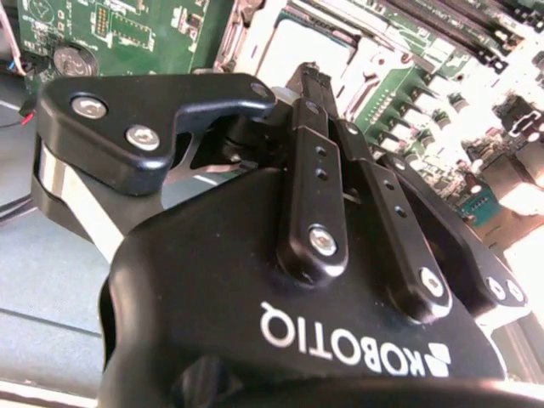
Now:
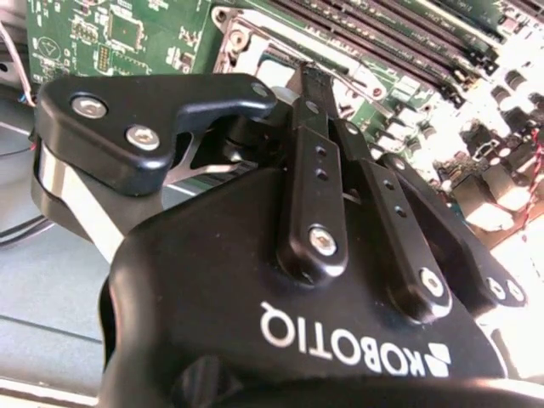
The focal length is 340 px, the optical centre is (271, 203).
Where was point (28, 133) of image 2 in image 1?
[18, 108]
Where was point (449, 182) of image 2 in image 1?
[480, 161]
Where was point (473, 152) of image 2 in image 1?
[510, 126]
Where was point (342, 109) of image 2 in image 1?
[366, 78]
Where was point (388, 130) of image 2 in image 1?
[416, 102]
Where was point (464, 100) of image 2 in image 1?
[506, 64]
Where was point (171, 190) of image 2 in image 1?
hidden
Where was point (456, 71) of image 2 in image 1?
[496, 32]
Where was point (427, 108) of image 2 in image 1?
[460, 77]
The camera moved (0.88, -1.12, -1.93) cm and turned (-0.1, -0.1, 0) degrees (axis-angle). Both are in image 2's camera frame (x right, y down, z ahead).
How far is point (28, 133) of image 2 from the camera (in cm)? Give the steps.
Match in image 1: (18, 108)
Lens distortion: small
With the camera's turn undone = (18, 108) rotated by (0.1, 0.1, 0) degrees = (19, 107)
Parallax in y = 107 - 133 = -26 px
Pixels from centre = 107 - 203 = -96 px
Depth = (focal length · move down - pixels from centre · move ahead) / parallax = (340 · (-1.12) - (-96) · (-1.93)) / (-26) = (-380.8 - 185.28) / (-26) = -566.08 / (-26) = 21.8 cm
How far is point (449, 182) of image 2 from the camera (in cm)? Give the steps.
Match in image 1: (480, 161)
Lens distortion: small
With the camera's turn undone = (480, 161) rotated by (0.1, 0.1, 0) degrees = (481, 160)
Parallax in x = 481 - 449 = 32 px
Pixels from centre = 481 - 271 = 210 px
Depth = (focal length · move right - pixels from centre · move ahead) / parallax = (340 · 0.88 - 210 · (-1.93)) / 32 = (299.2 - (-405.3)) / 32 = 704.5 / 32 = 22.0 cm
